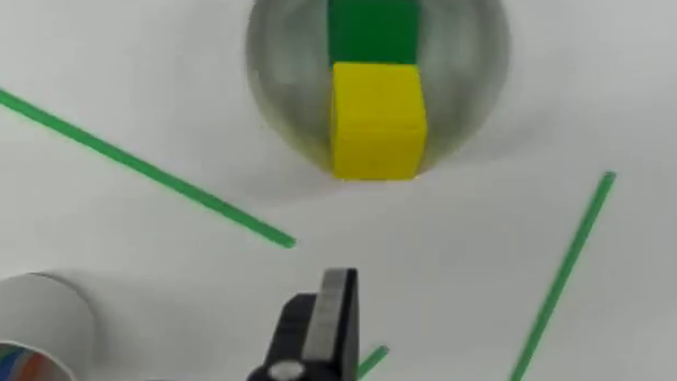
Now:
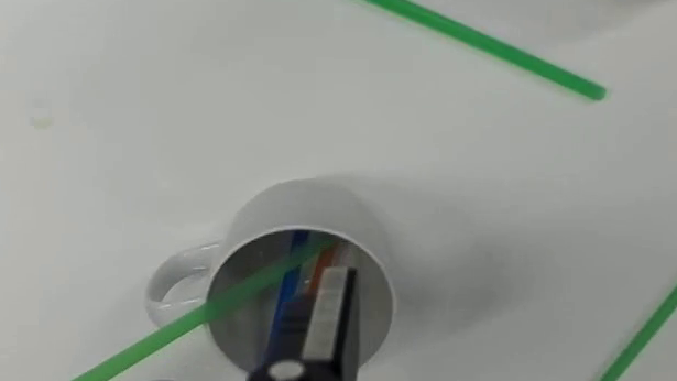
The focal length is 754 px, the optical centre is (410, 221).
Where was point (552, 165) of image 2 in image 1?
[249, 286]
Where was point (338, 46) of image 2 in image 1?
[76, 182]
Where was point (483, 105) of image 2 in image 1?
[196, 238]
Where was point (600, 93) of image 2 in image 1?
[291, 242]
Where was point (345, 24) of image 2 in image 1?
[83, 167]
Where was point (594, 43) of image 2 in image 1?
[288, 207]
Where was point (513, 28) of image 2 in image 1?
[223, 188]
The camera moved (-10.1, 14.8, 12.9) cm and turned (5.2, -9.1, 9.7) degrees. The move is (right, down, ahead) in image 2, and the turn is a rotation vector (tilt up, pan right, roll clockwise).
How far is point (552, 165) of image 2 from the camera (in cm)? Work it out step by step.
In image 1: (249, 286)
Lens distortion: small
Without the rotation = (249, 286) rotated by (-5.2, 9.1, -9.7) degrees = (388, 370)
Disparity in y = 370 - 165 = 205 px
Pixels from centre = 370 - 221 = 149 px
Depth = (focal length · move down - pixels from centre · move ahead) / disparity = (754 · 14.8 - 149 · 12.9) / 205 = (11159.2 - 1922.1) / 205 = 9237.1 / 205 = 45.1 cm
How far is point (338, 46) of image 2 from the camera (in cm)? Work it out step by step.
In image 1: (76, 182)
Lens distortion: small
Without the rotation = (76, 182) rotated by (-5.2, 9.1, -9.7) degrees = (214, 295)
Disparity in y = 295 - 46 = 249 px
Pixels from centre = 295 - 221 = 74 px
Depth = (focal length · move down - pixels from centre · move ahead) / disparity = (754 · 14.8 - 74 · 12.9) / 249 = (11159.2 - 954.6) / 249 = 10204.6 / 249 = 41.0 cm
